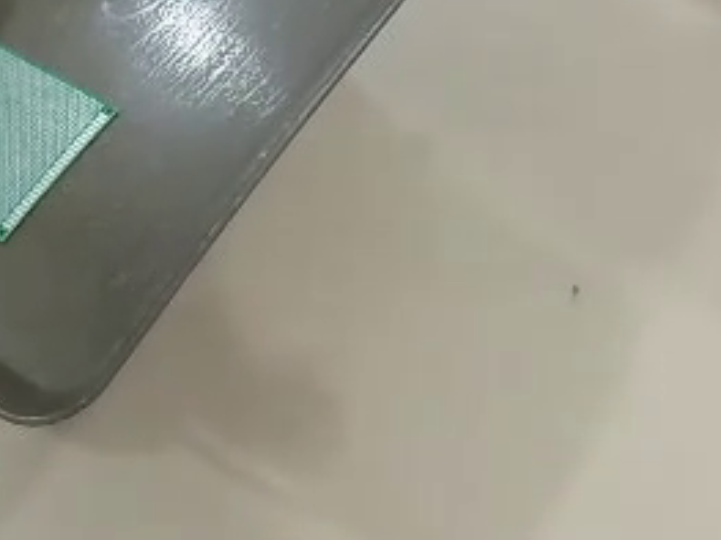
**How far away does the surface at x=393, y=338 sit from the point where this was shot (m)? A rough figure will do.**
Roughly 0.58 m

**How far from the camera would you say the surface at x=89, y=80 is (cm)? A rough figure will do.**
Roughly 47 cm

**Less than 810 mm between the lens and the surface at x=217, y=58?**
Yep

